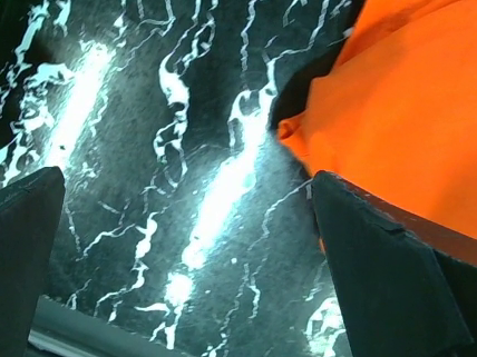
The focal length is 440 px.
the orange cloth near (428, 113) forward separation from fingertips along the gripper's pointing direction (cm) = 6.3
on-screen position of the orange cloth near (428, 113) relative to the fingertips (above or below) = above
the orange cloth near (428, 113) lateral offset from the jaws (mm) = right: 118
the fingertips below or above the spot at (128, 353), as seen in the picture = above
